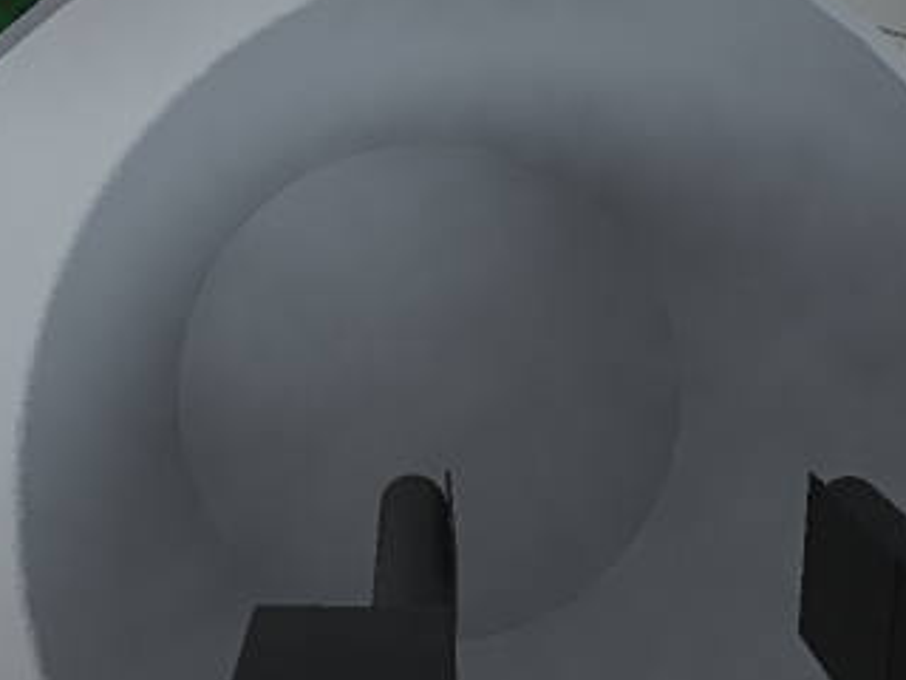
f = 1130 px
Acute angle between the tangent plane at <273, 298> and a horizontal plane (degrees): 0
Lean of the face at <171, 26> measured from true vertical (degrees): 7
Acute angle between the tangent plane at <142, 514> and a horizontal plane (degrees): 75
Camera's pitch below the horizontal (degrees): 84
